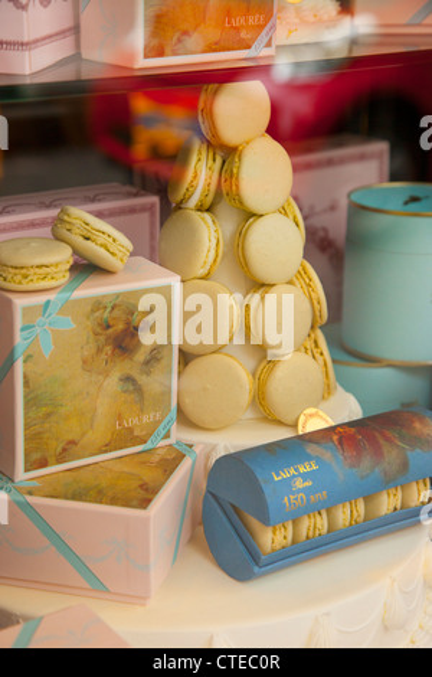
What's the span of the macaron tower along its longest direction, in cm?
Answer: roughly 22.0cm
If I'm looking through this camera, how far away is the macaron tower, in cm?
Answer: roughly 90.8cm
